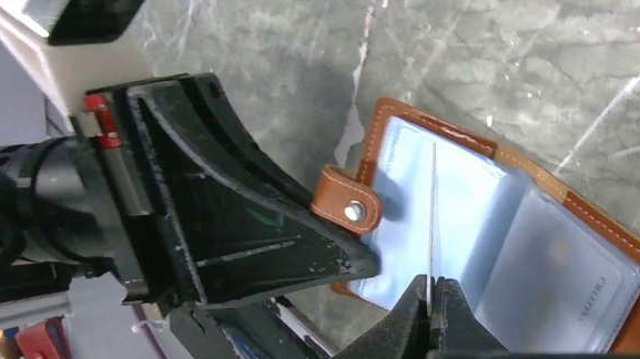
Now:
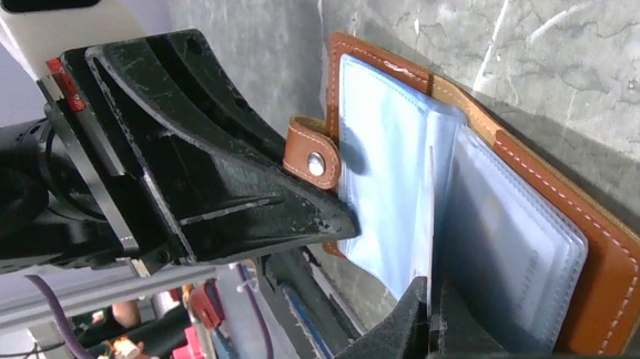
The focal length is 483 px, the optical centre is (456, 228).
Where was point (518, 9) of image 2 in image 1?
[603, 134]
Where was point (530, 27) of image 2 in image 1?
[613, 148]
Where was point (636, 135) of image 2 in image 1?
out of view
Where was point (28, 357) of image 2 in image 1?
out of view
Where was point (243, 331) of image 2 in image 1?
out of view
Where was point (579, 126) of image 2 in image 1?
out of view
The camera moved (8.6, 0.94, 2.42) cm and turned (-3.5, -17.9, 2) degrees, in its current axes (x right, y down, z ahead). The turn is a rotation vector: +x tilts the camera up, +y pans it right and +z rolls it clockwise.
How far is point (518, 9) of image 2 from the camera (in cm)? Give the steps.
Same point in image 1: (603, 134)
Lens distortion: small
Corrected for the turn = (603, 134) rotated by (3.5, 17.9, -2) degrees = (791, 75)
Shift in x = 791 − 518 = 273 px
Pixels from centre = 791 − 456 = 335 px
Depth = (focal length × move right − pixels from centre × move ahead) / shift = (483 × 8.6 − 335 × 2.42) / 273 = (4153.8 − 810.7) / 273 = 3343.1 / 273 = 12.2 cm
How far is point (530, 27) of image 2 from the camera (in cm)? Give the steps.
Same point in image 1: (613, 148)
Lens distortion: small
Corrected for the turn = (613, 148) rotated by (3.5, 17.9, -2) degrees = (805, 91)
Shift in x = 805 − 530 = 275 px
Pixels from centre = 805 − 456 = 349 px
Depth = (focal length × move right − pixels from centre × move ahead) / shift = (483 × 8.6 − 349 × 2.42) / 275 = (4153.8 − 844.58) / 275 = 3309.22 / 275 = 12.0 cm
